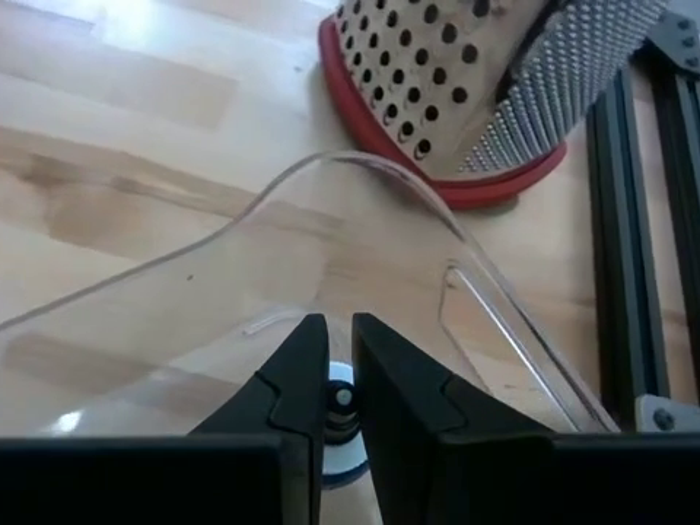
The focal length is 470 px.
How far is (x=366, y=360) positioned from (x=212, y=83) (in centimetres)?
25.0

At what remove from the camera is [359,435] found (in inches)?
3.78

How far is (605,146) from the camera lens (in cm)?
30.8

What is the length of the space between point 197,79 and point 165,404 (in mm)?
194

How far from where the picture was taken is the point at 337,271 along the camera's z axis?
253 mm

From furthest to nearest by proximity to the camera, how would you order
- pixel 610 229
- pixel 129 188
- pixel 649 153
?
pixel 649 153 > pixel 610 229 > pixel 129 188

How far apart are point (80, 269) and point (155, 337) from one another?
51 millimetres

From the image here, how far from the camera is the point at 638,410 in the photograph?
0.219 m

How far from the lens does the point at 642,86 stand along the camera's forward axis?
359 millimetres

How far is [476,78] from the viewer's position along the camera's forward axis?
0.205 metres

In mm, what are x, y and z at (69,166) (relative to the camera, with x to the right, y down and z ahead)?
(-150, -51, 240)

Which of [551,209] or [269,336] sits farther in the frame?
[551,209]

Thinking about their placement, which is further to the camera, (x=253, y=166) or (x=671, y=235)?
(x=671, y=235)

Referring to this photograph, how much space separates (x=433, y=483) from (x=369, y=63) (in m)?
0.232

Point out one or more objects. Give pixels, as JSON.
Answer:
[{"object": "small bottle", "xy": [340, 397]}]

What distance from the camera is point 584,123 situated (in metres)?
0.335

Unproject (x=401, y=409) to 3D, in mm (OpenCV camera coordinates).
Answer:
(8, 22, 72)

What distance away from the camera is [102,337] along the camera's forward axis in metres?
0.209
